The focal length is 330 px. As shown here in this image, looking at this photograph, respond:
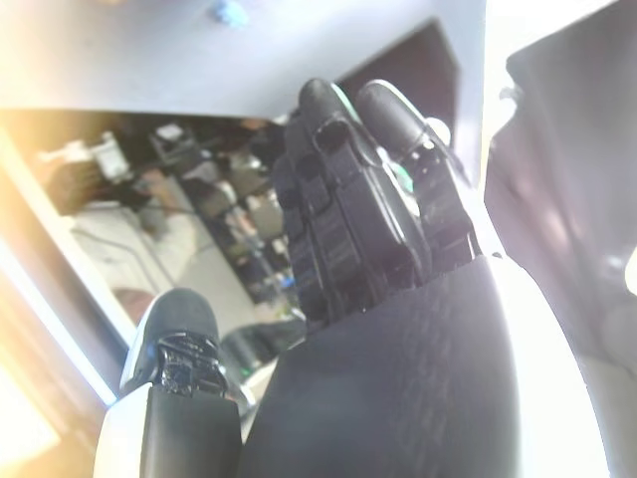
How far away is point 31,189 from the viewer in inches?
18.46

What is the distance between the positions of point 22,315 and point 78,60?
32.9 cm

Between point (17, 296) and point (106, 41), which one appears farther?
point (17, 296)

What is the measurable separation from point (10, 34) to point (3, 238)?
0.318 meters

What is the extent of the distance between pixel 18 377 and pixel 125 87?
0.369 meters

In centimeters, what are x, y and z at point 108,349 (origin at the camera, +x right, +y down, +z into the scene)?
(-34.7, 14.1, 48.6)

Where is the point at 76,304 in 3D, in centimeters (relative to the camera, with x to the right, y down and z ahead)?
(-38.0, 7.1, 46.5)

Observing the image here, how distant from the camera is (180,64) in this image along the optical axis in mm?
367

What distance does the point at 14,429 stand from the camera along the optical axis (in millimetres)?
372

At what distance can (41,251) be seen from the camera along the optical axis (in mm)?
448

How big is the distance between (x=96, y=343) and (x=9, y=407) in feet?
0.390

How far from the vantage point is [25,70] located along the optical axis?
0.256m

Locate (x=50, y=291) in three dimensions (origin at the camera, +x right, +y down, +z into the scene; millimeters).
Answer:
(-398, 50, 441)

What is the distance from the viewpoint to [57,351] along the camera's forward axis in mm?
427

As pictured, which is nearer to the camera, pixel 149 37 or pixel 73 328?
pixel 149 37

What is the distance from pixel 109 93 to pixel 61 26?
4.64 inches

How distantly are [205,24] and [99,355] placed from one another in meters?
0.459

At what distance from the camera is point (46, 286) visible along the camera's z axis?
17.27 inches

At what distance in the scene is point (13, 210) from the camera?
0.438 m

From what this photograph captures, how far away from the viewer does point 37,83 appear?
0.903 feet
